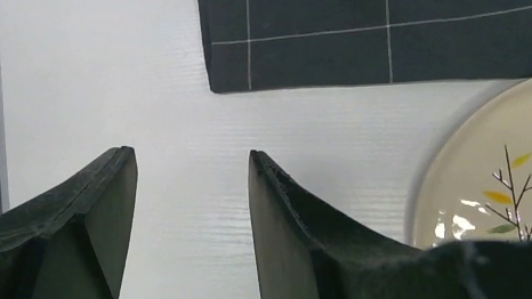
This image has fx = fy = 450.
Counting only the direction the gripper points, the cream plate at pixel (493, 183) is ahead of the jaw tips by 2.0 inches.
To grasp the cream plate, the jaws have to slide right.
